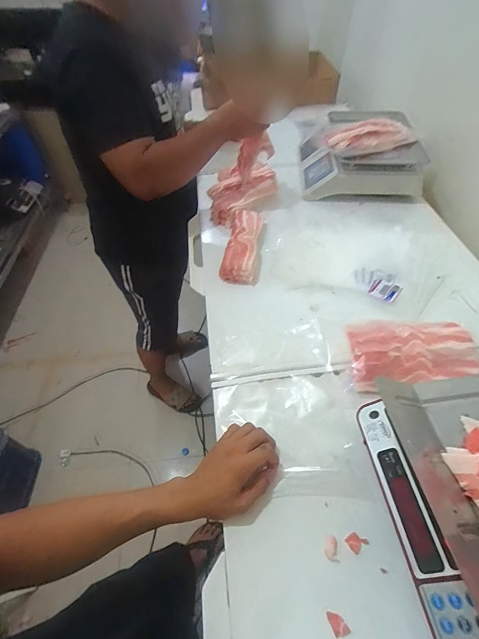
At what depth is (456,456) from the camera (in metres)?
0.384

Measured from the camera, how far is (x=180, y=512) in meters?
0.442

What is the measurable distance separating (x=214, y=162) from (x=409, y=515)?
3.553 ft

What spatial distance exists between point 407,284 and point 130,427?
1.451 meters

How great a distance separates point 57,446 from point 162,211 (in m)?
1.290

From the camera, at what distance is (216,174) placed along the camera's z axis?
1017mm

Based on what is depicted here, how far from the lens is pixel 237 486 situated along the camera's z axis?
1.472 ft

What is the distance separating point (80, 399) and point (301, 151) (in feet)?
5.063

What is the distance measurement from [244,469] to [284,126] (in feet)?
3.790

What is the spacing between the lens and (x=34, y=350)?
6.469 feet

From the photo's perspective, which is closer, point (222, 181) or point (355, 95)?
point (222, 181)

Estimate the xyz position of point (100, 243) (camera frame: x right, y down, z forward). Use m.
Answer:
(-0.468, -0.255, 1.088)

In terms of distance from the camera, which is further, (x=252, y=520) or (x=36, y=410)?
(x=36, y=410)

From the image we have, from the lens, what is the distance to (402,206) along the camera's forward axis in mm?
866

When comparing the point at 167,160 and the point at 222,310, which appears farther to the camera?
the point at 167,160

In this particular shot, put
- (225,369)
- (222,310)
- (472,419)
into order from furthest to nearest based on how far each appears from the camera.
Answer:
(222,310) → (225,369) → (472,419)

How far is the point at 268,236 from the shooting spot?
79.6cm

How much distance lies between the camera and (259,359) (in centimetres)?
61.3

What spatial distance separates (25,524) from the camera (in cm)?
39.5

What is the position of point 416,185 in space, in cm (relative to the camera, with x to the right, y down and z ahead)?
(47.9, -36.3, 87.3)

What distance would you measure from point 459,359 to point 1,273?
2232 mm

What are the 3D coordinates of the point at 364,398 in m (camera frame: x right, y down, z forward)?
(0.208, 0.131, 0.539)

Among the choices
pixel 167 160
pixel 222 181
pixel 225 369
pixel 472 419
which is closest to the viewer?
pixel 472 419
